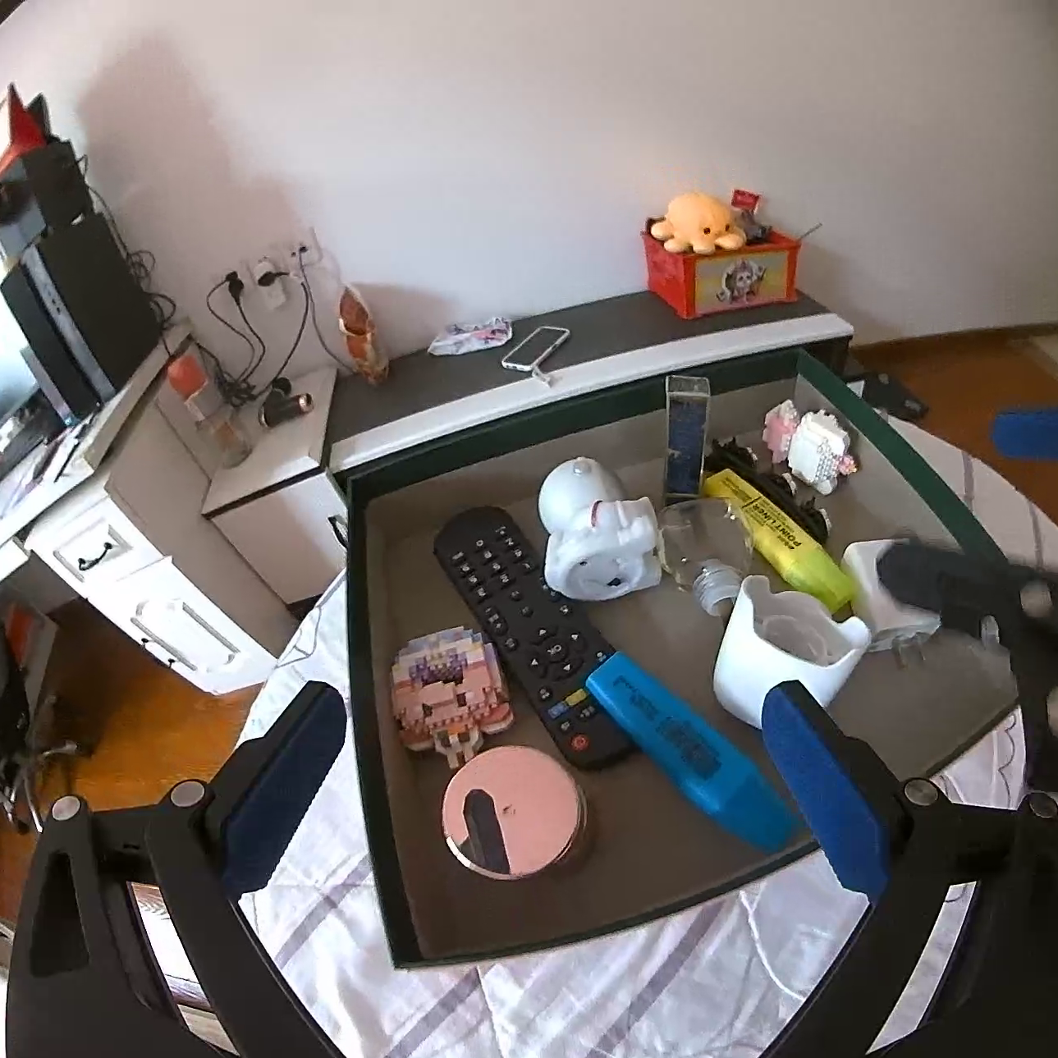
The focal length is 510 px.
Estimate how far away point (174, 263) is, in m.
0.770
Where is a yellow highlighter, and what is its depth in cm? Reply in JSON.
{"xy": [774, 533], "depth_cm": 23.3}
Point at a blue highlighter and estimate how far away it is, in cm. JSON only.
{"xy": [684, 739], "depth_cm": 17.3}
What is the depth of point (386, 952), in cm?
14.9
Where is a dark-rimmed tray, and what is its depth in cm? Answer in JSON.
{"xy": [373, 657], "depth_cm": 20.4}
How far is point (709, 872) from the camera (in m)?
0.155
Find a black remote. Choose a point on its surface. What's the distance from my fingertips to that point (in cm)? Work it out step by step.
Where the fingertips would meet: at (548, 671), depth ~ 13.1 cm
Black remote: at (529, 632), depth ~ 22.2 cm
Forward = object depth - fingertip depth = 22.2 - 13.1 = 9.1 cm
Right of the fingertips ~ -0.9 cm
Down from the fingertips ~ 0.6 cm
Straight-line distance = sqrt(forward**2 + right**2 + down**2) = sqrt(9.1**2 + (-0.9)**2 + 0.6**2) = 9.2 cm
